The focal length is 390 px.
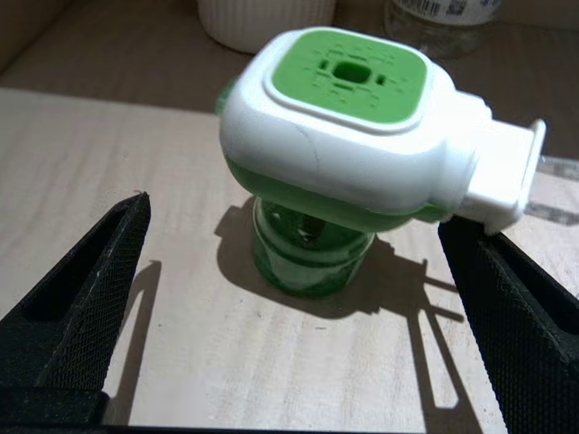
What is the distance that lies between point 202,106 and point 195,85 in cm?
2.1

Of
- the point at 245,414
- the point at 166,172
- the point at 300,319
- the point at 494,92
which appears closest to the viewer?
the point at 245,414

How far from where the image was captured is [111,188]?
0.567ft

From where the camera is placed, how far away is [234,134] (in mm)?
94

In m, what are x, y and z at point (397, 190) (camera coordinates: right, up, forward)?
(0.023, 0.006, 0.087)

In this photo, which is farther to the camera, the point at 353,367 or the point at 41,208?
the point at 41,208

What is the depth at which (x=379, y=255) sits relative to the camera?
0.537 feet

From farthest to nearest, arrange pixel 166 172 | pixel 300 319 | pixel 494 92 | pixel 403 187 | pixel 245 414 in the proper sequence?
1. pixel 494 92
2. pixel 166 172
3. pixel 300 319
4. pixel 245 414
5. pixel 403 187

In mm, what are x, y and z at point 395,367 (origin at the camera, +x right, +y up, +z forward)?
(36, -52, 136)

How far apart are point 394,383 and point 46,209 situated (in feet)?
0.510

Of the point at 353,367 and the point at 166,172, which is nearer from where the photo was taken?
the point at 353,367

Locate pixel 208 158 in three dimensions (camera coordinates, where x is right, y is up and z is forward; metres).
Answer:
(-0.040, 0.028, 0.189)

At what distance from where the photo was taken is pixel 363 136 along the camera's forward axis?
0.087 m

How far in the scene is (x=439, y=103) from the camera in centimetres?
9.2

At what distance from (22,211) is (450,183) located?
0.167m

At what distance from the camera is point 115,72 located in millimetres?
228

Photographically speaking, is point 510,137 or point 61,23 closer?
point 510,137

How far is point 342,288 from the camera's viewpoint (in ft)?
0.496

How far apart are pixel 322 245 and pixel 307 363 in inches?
1.68

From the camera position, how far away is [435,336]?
5.68 inches

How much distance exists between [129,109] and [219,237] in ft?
0.327

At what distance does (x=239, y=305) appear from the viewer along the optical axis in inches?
5.68

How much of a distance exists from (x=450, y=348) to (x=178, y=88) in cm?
18.9
